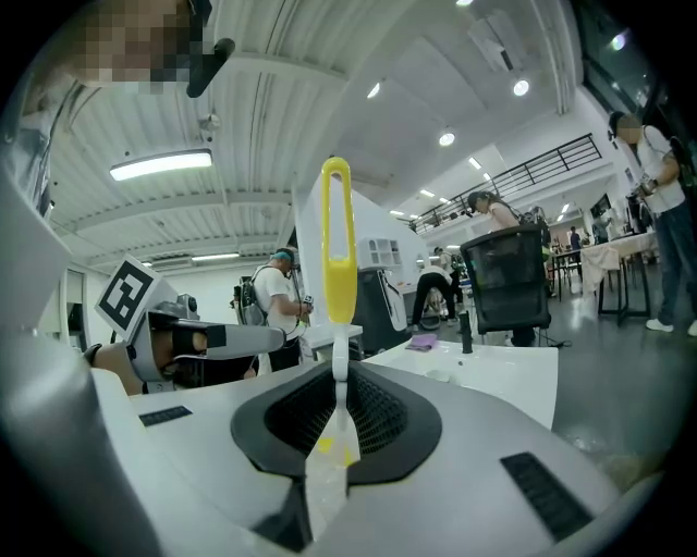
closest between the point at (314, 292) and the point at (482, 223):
the point at (314, 292)
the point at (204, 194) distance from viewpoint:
6 feet
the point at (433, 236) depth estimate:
19 feet
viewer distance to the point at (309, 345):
4 feet
